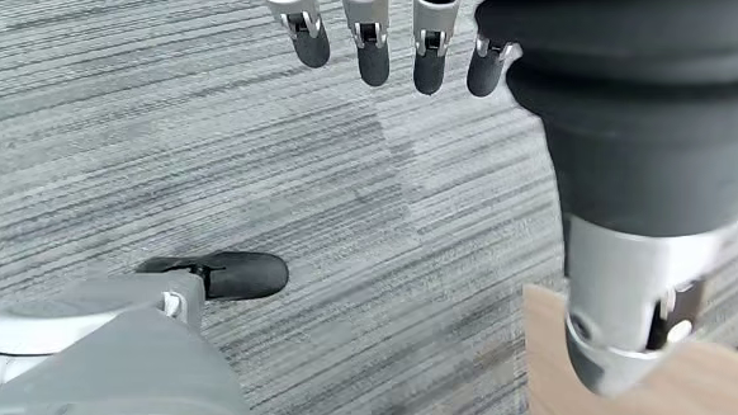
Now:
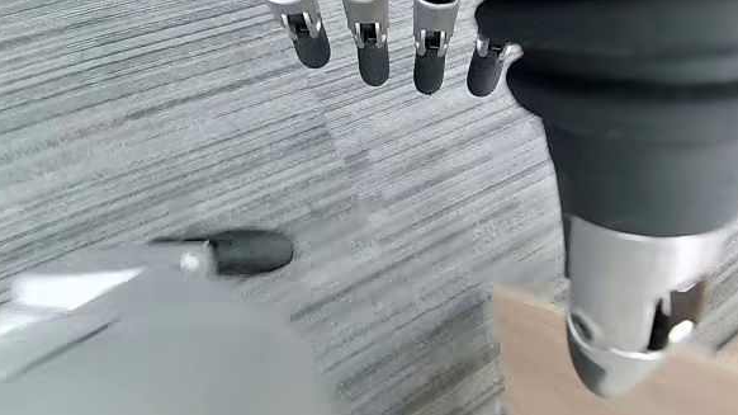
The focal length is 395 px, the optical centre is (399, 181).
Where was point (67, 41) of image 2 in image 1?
[136, 13]
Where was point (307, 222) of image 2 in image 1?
[352, 208]
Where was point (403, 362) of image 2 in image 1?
[433, 348]
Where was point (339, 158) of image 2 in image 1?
[386, 147]
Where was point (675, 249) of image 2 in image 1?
on the gripper
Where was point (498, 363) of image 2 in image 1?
[523, 356]
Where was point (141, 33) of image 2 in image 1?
[206, 11]
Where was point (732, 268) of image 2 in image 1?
out of view
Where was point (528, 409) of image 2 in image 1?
[552, 401]
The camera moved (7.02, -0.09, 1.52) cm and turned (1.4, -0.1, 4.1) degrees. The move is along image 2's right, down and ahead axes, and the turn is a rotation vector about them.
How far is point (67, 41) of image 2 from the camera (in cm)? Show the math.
In image 1: (136, 13)
Lens distortion: small
Corrected for the turn = (136, 13) rotated by (-1.4, 0.1, -4.1) degrees = (129, 43)
Disparity in x = 129 − 67 = 62 px
Pixels from centre = 129 − 399 = -270 px
Depth = (focal length × move right − pixels from centre × move ahead) ÷ disparity = (395 × 7.02 − (-270) × 1.52) ÷ 62 = (2772.9 − (-410.4)) ÷ 62 = 3183.3 ÷ 62 = 51.3 cm
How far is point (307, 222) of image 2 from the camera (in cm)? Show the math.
In image 1: (352, 208)
Lens distortion: small
Corrected for the turn = (352, 208) rotated by (-1.4, 0.1, -4.1) degrees = (355, 221)
Disparity in x = 355 − 307 = 48 px
Pixels from centre = 355 − 399 = -44 px
Depth = (focal length × move right − pixels from centre × move ahead) ÷ disparity = (395 × 7.02 − (-44) × 1.52) ÷ 48 = (2772.9 − (-66.88)) ÷ 48 = 2839.78 ÷ 48 = 59.2 cm
